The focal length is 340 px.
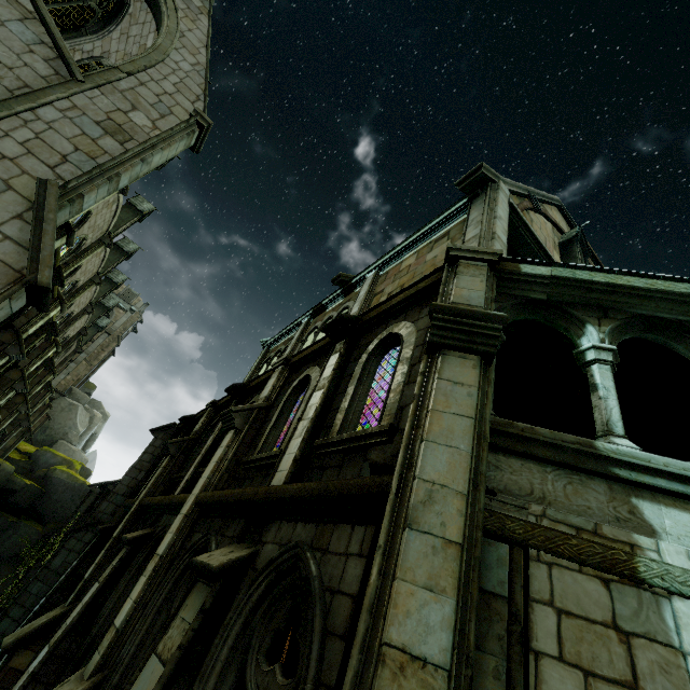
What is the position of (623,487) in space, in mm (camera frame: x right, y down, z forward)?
(2479, 1270, 3068)

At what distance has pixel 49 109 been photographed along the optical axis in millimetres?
7270

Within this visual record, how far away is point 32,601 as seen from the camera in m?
11.3

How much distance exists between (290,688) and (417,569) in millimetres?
1560

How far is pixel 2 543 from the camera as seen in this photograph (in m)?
27.6

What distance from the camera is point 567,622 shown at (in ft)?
7.67

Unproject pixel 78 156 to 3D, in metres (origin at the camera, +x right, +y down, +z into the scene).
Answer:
(-5.66, -3.99, 7.32)

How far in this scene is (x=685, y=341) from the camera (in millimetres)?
4352

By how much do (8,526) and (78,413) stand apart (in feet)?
49.9

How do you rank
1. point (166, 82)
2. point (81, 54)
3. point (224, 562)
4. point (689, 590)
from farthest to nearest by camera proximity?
1. point (81, 54)
2. point (166, 82)
3. point (224, 562)
4. point (689, 590)

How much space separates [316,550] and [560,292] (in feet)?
14.4

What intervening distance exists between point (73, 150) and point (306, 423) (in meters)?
7.66

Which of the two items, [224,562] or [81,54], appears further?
[81,54]

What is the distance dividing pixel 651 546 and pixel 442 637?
1.82m

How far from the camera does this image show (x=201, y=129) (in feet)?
32.0

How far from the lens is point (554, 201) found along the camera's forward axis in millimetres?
13828

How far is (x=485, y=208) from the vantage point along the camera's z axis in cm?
852

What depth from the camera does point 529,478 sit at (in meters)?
3.17

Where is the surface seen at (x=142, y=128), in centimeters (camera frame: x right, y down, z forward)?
(-501, -536, 855)

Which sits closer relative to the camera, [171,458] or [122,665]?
[122,665]

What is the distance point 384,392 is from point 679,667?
7709mm

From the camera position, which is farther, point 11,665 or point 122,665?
point 11,665

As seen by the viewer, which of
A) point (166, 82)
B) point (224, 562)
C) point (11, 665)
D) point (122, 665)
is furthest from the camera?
point (166, 82)
